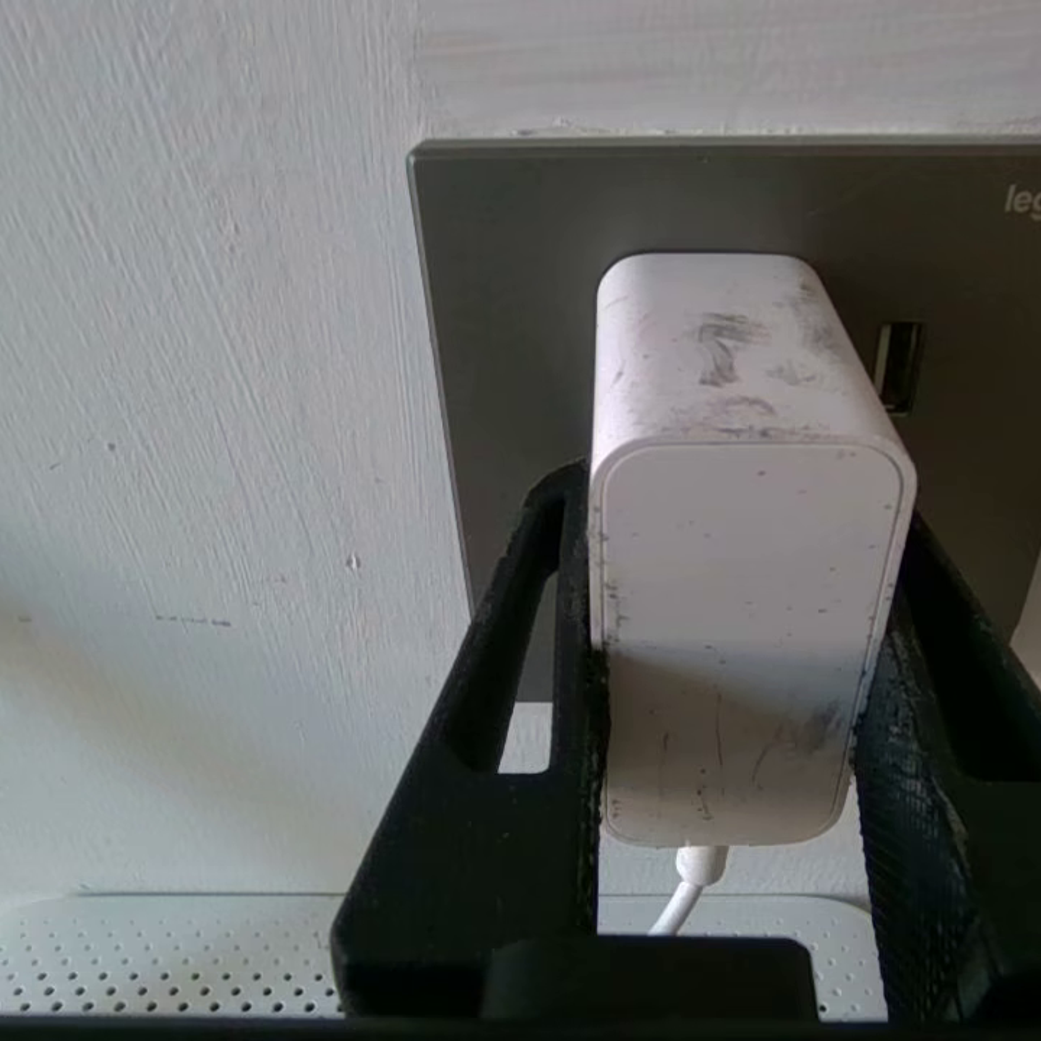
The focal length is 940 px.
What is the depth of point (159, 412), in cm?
14.4
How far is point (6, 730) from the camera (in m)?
0.18
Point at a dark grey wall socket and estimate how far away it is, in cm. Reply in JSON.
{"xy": [957, 236], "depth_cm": 11.6}
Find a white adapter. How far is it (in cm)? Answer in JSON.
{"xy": [752, 474], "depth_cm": 8.8}
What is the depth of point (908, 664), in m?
0.09
